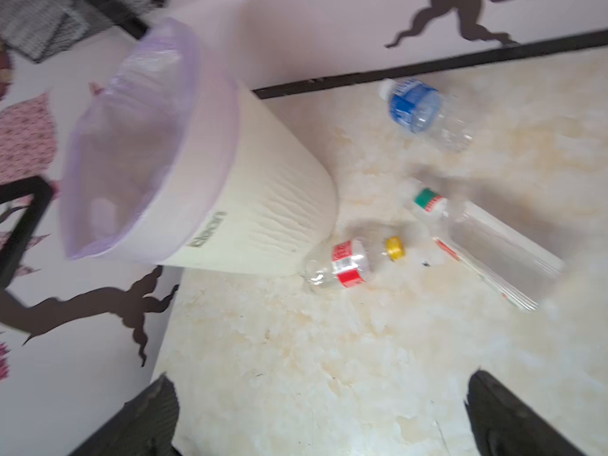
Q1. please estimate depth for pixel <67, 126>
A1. Pixel <67, 126> sits about 57.9 cm away.

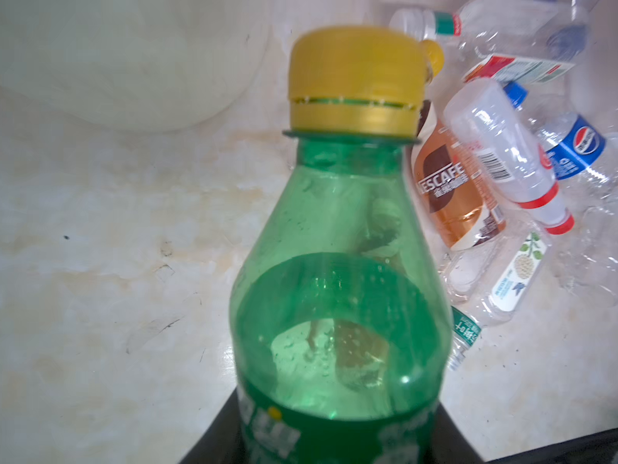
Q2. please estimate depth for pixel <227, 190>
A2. Pixel <227, 190> sits about 24.5 cm away.

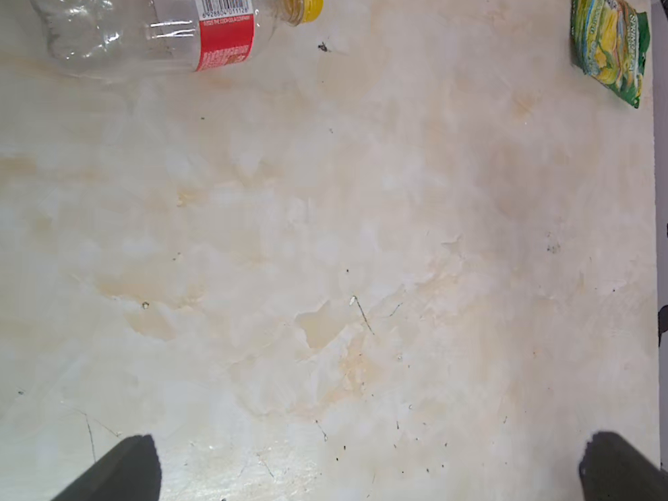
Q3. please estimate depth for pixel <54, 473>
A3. Pixel <54, 473> sits about 25.4 cm away.

